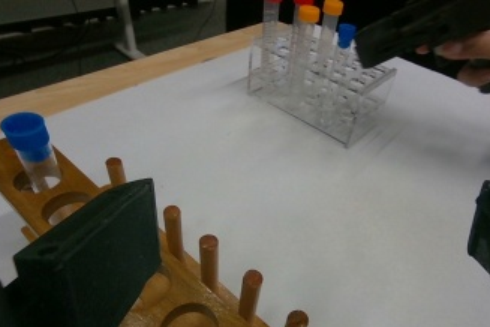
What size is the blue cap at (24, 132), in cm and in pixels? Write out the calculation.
True size ≈ 2.2 cm
Edges: (18, 112), (34, 159)
Size in the image = √((34 - 18)² + (159 - 112)²) = 50 px
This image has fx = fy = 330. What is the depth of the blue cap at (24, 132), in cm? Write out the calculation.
Distance = focal length × true size / size in the image = 330 × 2.2 / 50 = 14.5 cm
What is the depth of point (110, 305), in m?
0.069
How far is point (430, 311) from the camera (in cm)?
23.9
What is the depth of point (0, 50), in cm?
161.3
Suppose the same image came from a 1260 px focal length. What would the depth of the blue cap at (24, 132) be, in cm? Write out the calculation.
Distance = focal length × true size / size in the image = 1260 × 2.2 / 50 = 55.4 cm
